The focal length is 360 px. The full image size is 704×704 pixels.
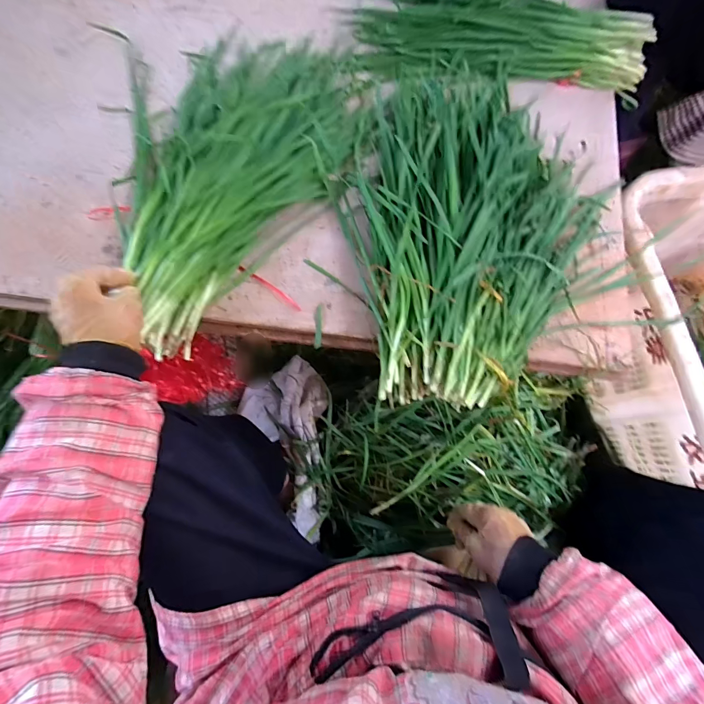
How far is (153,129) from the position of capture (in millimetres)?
542

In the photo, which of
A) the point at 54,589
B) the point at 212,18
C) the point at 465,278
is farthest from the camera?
the point at 212,18

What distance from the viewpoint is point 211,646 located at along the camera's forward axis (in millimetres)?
346

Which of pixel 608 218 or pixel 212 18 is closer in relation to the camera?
pixel 608 218

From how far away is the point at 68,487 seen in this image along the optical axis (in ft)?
0.874

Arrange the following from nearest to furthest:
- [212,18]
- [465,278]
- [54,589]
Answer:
[54,589] → [465,278] → [212,18]

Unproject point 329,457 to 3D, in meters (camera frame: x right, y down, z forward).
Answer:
(-0.038, 0.179, 0.617)

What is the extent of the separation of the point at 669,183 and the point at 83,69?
94.7 centimetres

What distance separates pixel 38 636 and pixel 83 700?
0.059 metres

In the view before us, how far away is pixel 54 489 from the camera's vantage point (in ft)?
0.863

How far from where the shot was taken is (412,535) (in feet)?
1.794

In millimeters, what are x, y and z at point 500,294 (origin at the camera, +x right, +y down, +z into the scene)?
(158, -61, 383)

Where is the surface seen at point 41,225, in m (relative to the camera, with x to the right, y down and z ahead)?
(-0.439, -0.179, 0.511)

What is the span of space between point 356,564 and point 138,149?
643 millimetres

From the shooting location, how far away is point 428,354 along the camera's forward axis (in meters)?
0.382

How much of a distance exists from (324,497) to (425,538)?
173mm

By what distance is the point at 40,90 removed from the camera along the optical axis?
59.0 centimetres

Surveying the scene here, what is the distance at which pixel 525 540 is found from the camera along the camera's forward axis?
0.384 metres

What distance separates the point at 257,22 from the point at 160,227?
17.67 inches

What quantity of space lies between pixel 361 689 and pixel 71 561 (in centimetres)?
21.4

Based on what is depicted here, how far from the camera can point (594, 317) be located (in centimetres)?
45.2

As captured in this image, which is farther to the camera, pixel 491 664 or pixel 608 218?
pixel 608 218

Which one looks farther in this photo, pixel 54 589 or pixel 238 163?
pixel 238 163
